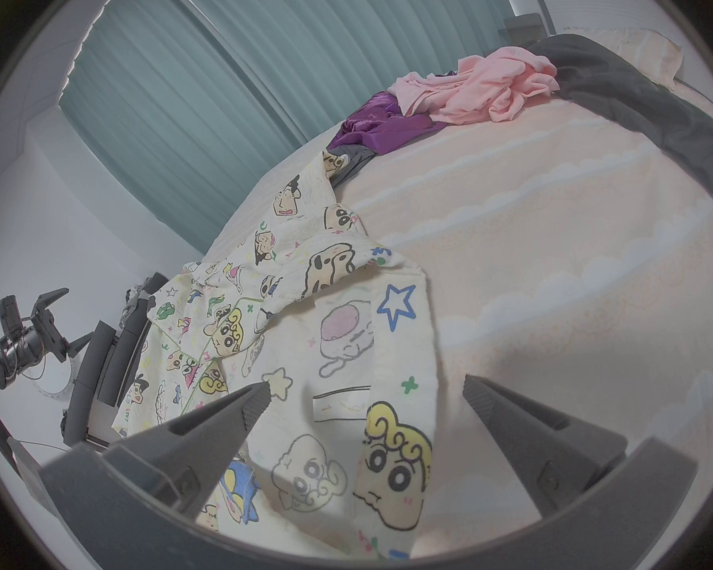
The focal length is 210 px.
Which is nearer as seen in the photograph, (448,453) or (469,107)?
(448,453)

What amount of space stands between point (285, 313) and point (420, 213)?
5.14 inches

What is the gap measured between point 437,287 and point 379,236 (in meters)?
0.071

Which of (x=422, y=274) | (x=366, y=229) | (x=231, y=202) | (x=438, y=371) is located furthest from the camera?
(x=231, y=202)

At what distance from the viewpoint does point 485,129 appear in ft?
0.577

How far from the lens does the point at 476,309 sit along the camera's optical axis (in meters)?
0.087

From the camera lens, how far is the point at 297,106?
1.013 meters

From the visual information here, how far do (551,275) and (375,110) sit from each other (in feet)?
1.132

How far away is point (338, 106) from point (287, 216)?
133.7 centimetres

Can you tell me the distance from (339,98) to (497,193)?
142.3cm

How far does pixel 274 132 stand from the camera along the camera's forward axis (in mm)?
1146

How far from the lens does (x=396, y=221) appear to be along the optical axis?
157mm

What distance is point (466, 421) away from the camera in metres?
0.063

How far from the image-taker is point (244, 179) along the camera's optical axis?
1.406 m

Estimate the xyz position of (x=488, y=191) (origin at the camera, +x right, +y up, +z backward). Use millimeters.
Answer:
(95, 67, -124)

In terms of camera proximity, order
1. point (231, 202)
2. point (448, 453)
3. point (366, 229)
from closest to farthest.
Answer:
point (448, 453), point (366, 229), point (231, 202)

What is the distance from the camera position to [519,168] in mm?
119

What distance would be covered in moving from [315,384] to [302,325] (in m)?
0.046

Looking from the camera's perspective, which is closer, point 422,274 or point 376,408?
point 376,408

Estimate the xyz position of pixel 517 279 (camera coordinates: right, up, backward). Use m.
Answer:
(0.077, 0.002, -0.083)

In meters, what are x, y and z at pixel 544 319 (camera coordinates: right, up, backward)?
(0.079, -0.015, -0.067)

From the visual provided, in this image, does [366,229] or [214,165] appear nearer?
[366,229]

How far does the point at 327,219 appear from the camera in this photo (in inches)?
7.14
